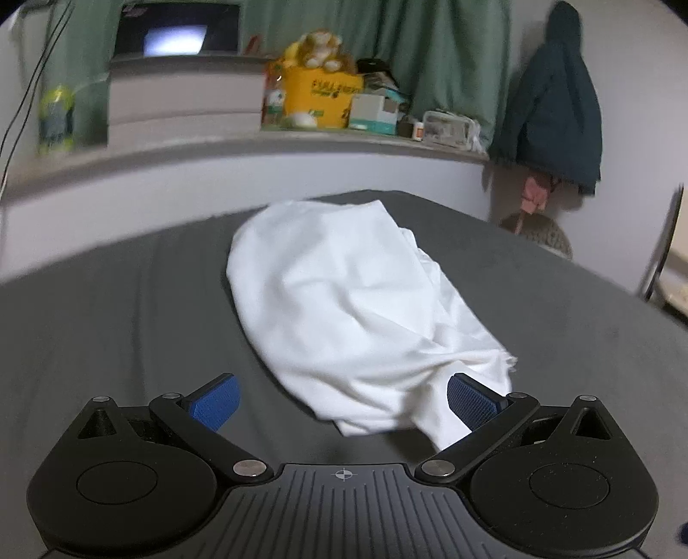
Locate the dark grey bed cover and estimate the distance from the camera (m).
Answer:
(108, 327), 0.327 m

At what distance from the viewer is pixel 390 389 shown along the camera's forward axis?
11.78 inches

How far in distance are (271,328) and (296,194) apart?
51.1 centimetres

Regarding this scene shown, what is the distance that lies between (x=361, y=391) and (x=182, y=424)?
0.23 m

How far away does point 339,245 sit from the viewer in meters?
0.43

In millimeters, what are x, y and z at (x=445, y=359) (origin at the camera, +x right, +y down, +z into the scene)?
(96, 52, 293)

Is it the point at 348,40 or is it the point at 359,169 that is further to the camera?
the point at 348,40

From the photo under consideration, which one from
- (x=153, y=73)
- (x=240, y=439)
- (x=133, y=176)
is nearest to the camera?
(x=240, y=439)

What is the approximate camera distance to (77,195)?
412 millimetres

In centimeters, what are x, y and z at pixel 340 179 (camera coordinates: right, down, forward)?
(-0.6, -33.2, 82.9)

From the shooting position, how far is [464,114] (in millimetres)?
1210

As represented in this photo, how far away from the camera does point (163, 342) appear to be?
32.8cm

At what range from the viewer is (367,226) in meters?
0.46

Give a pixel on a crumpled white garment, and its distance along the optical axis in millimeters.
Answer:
(353,310), 360 millimeters

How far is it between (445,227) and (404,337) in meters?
0.48

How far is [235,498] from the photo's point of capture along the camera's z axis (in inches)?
2.10

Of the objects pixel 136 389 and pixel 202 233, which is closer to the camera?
pixel 136 389

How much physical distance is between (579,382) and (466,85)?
135.7 cm

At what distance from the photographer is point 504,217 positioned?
1595 mm
